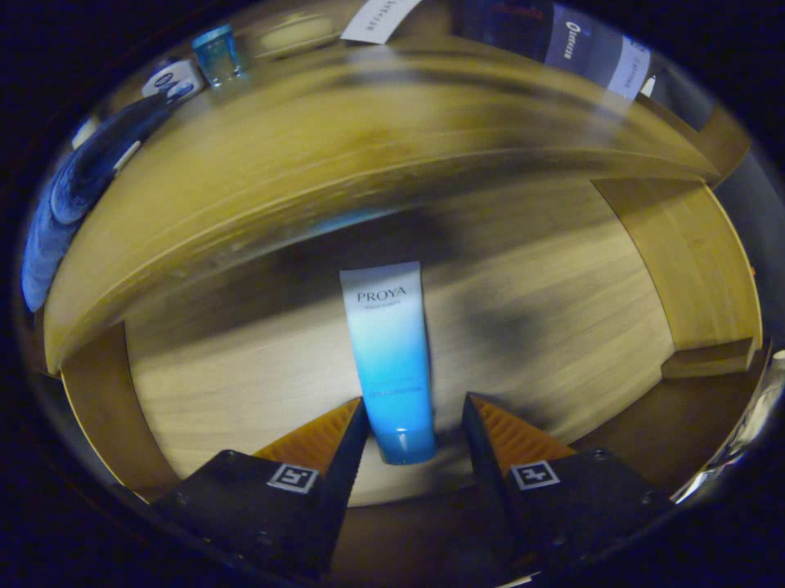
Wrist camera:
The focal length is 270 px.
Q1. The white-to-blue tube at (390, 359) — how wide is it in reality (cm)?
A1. About 4.2 centimetres.

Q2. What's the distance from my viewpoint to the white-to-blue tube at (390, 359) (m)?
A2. It's 0.141 metres away.

